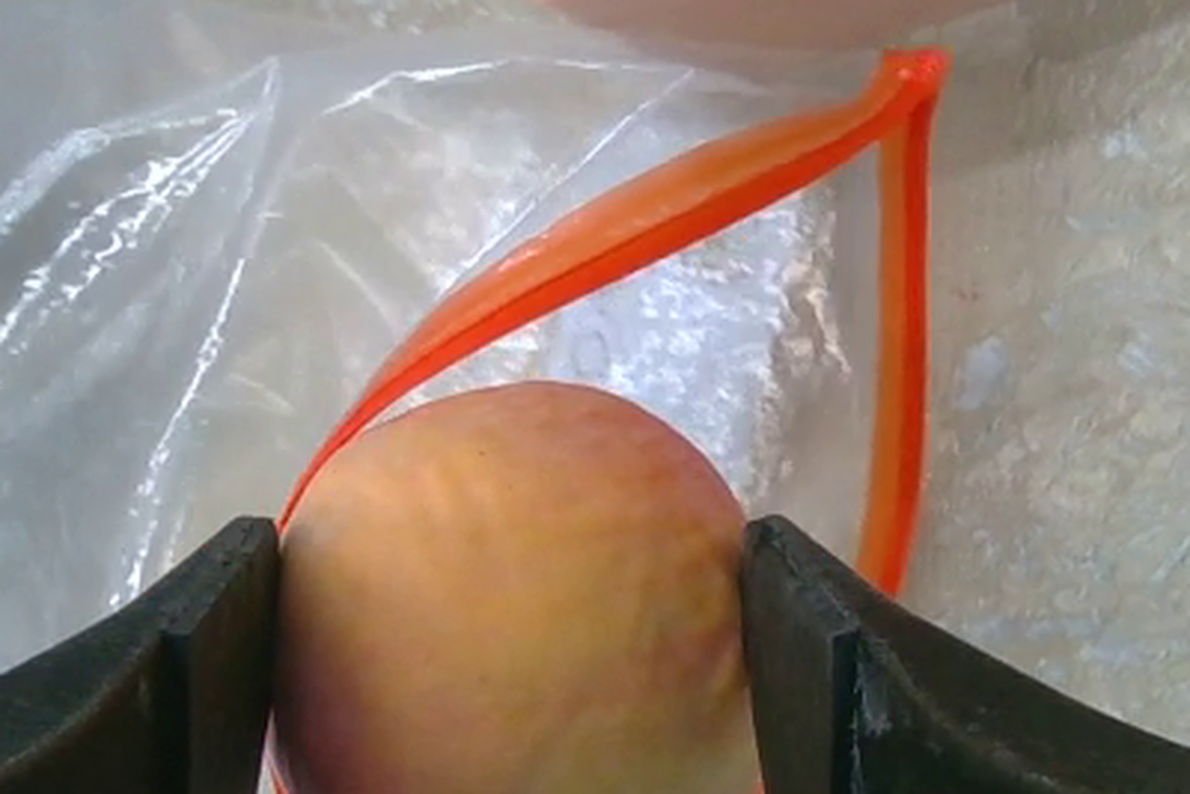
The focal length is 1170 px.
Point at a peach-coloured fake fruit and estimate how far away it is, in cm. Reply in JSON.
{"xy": [513, 727], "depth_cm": 12.7}
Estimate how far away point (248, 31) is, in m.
0.311
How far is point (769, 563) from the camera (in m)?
0.132
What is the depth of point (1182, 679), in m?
0.226
